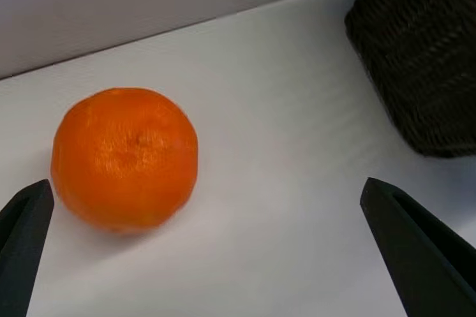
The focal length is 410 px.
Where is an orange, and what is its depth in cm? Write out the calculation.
Position in the image: (126, 140)
Edges: (52, 160), (197, 160)
Size in the image = 197 − 52 = 145 px
True size ≈ 7.0 cm
Depth = focal length × true size ÷ size in the image = 410 × 7.0 ÷ 145 = 19.8 cm
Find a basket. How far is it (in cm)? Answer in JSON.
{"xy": [466, 38], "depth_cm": 22.5}
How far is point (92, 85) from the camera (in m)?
0.266
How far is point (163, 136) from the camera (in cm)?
19.2
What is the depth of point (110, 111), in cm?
18.7
